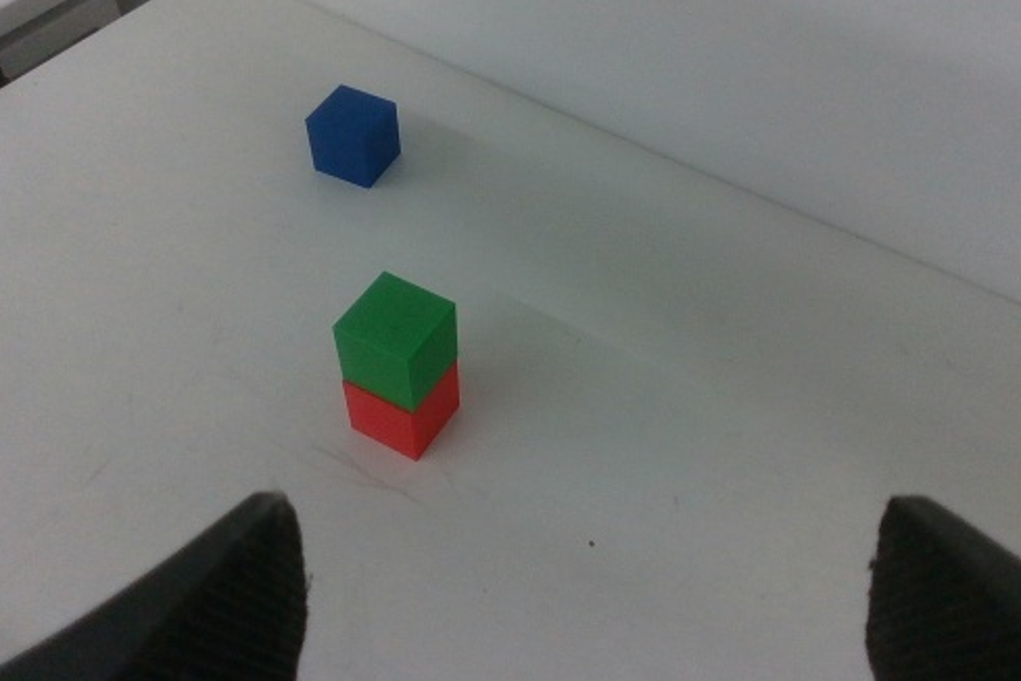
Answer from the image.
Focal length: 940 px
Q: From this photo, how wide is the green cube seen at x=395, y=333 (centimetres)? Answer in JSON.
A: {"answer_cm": 7.0}
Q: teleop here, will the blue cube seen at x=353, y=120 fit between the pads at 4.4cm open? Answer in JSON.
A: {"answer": false}
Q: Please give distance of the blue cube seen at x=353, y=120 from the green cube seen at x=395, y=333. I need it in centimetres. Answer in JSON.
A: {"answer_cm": 25.2}
